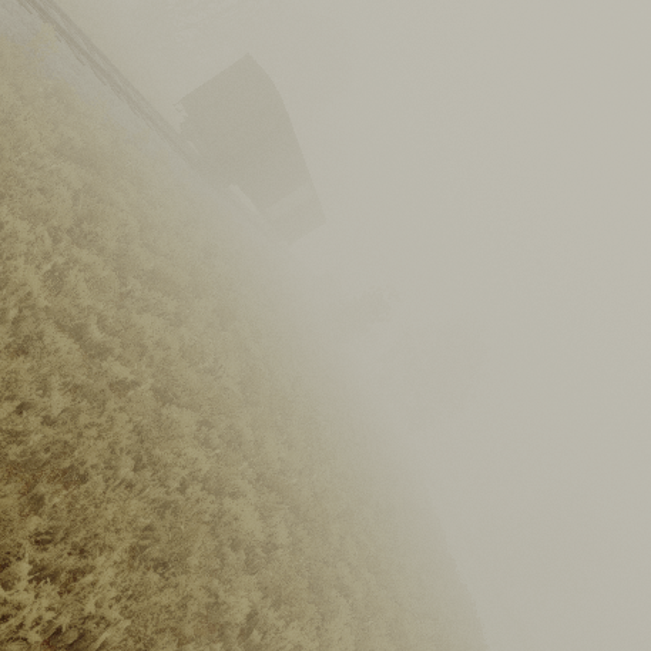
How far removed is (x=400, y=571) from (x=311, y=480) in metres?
6.14

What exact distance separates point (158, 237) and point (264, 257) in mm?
17194

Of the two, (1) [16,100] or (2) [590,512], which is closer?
(1) [16,100]

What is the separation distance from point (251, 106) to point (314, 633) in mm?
20015

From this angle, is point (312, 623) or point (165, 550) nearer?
point (165, 550)

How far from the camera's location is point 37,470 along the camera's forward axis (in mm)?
4477

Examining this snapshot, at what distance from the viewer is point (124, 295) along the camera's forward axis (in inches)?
342

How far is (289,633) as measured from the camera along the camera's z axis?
5748 millimetres

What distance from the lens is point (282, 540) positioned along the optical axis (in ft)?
25.0

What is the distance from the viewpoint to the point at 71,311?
5783mm

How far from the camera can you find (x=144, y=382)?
686 cm

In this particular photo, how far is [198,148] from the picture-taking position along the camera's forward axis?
21.5 meters

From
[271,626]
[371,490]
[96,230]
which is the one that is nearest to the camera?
[271,626]

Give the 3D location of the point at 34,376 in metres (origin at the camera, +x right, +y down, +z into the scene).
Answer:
(-3.13, 0.56, 5.00)

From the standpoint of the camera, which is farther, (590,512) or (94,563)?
(590,512)

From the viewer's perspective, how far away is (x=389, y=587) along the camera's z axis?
1149cm

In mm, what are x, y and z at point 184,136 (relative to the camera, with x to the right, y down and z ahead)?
(-6461, -8690, 21531)

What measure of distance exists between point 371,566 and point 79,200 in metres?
10.6

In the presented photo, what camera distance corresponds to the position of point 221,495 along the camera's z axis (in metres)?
7.27

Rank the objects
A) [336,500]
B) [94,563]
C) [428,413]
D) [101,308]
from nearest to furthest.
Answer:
[94,563]
[101,308]
[336,500]
[428,413]

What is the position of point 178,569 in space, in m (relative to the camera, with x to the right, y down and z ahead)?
(-1.65, 2.75, 5.10)

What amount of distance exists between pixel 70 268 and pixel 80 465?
348cm
